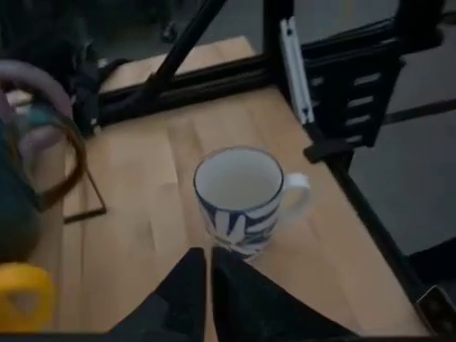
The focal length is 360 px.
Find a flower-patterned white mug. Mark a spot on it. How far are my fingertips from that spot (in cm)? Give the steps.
Where the fingertips would meet: pixel (213, 266), depth ≈ 11.0 cm
Flower-patterned white mug: pixel (242, 183), depth ≈ 34.6 cm
Forward = object depth - fingertip depth = 34.6 - 11.0 = 23.6 cm
Right of the fingertips ≈ 5.0 cm
Down from the fingertips ≈ -3.9 cm
Straight-line distance = √(forward² + right² + down²) = √(23.6² + 5.0² + (-3.9)²) = 24.4 cm
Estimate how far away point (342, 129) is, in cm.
69.9
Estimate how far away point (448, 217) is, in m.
1.350
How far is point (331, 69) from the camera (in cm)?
60.2
